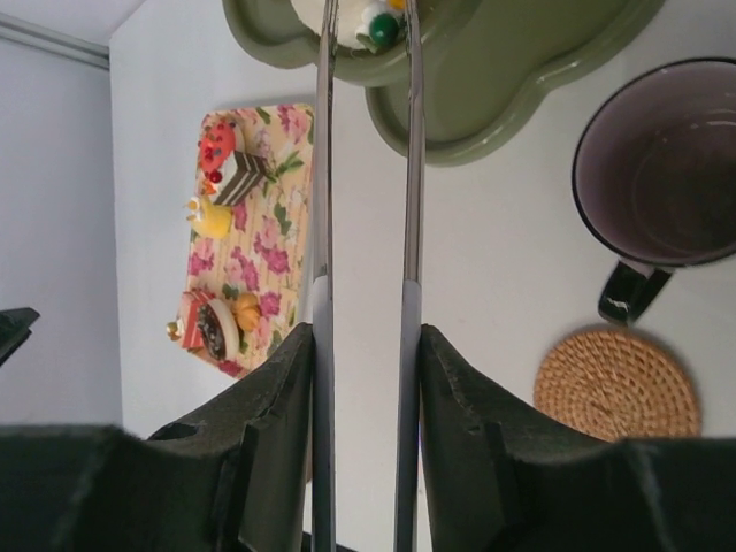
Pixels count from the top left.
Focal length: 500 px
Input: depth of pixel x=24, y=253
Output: 0.773 m
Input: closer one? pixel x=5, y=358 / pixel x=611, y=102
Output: Pixel x=611, y=102
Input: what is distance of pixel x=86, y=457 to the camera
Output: 0.033 m
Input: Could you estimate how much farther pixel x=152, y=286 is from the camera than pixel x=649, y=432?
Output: 0.433 m
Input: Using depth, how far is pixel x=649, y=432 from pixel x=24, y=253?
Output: 0.863 m
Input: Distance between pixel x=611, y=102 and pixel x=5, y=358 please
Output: 0.494 m
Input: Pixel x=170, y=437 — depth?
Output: 0.068 m
